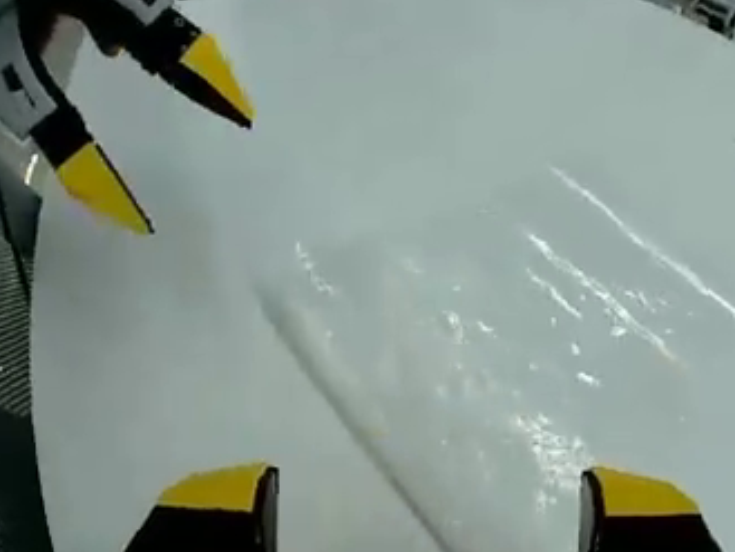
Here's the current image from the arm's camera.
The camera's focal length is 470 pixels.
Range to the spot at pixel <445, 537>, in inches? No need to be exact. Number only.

6

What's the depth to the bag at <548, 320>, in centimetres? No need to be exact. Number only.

21

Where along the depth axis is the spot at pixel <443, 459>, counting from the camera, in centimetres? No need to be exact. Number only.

16

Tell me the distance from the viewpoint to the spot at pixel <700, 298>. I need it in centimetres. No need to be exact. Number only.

21

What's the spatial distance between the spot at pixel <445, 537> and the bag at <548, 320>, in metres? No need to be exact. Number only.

0.11

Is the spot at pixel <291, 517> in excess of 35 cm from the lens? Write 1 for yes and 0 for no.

0

